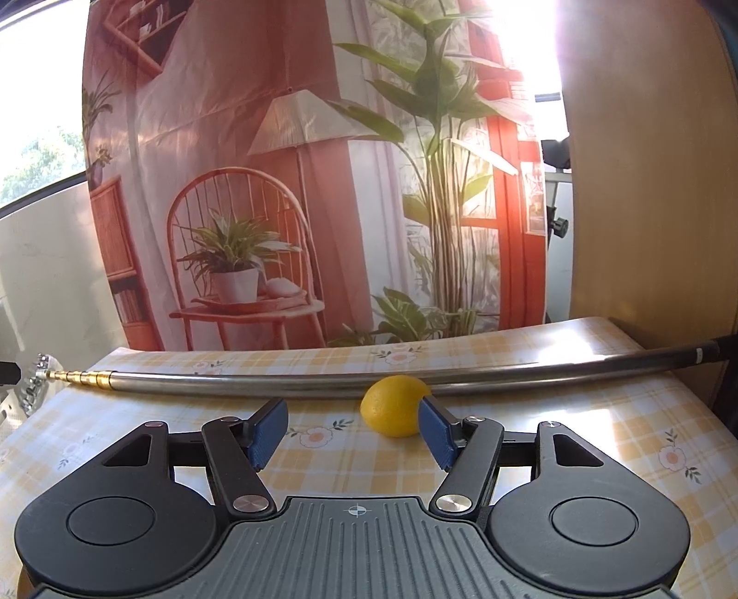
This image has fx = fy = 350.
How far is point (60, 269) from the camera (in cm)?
95.7
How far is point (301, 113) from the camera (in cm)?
61.4
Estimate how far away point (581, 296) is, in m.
0.490
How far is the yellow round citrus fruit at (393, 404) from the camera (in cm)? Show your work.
Physical span ~ 5.5 cm
Edge pixels: (384, 435), (403, 374)
Span in pixels = sqrt((403 - 384)**2 + (435 - 374)**2) = 64 px
Distance from the camera = focal length * physical span / span in pixels = 350 * 5.5 / 64 = 30.1 cm
